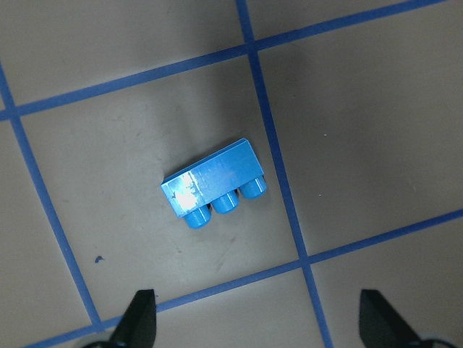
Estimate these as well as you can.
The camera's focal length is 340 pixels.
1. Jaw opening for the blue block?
2.3 inches
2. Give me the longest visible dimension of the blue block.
3.7 inches
